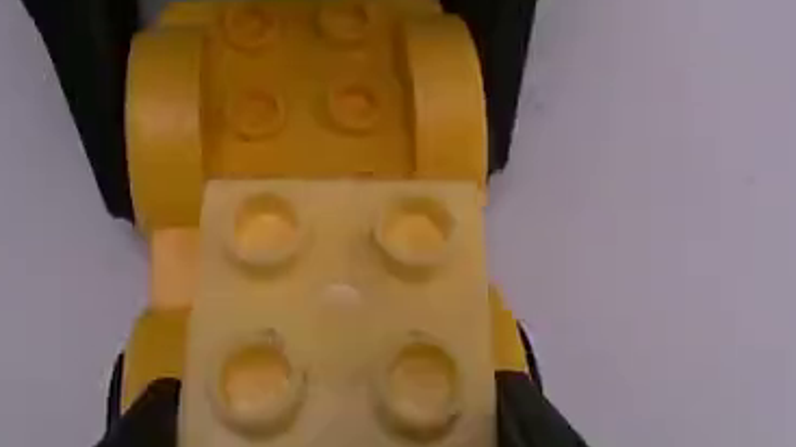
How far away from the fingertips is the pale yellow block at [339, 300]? Distance is 14 millimeters.
